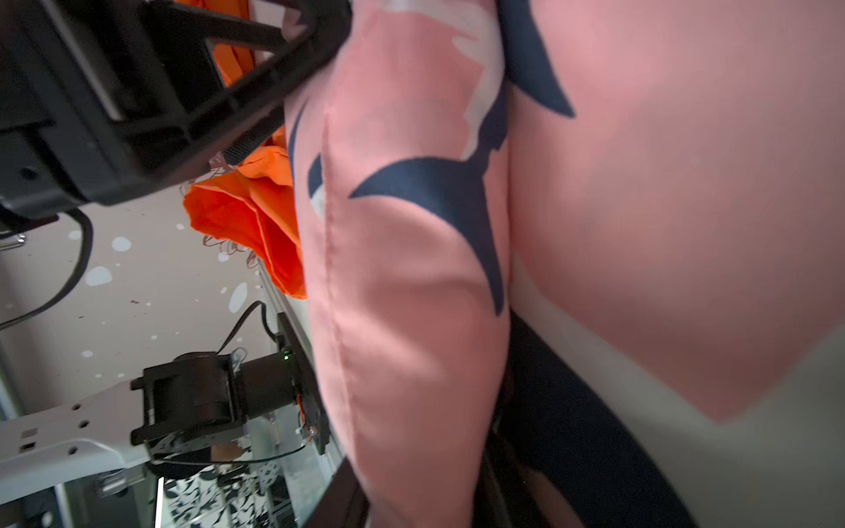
* **Own-frame vertical gripper shift toward the fabric at [647, 218]:** up
* **the fabric at [647, 218] lateral position vs fingertips (cm):** right 4
* **depth of the fabric at [647, 218] (cm):** 6
